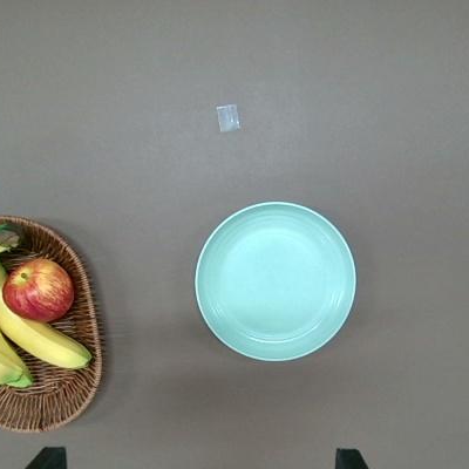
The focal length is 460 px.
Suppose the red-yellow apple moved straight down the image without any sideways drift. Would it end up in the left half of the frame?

yes

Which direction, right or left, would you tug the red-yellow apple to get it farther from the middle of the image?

left

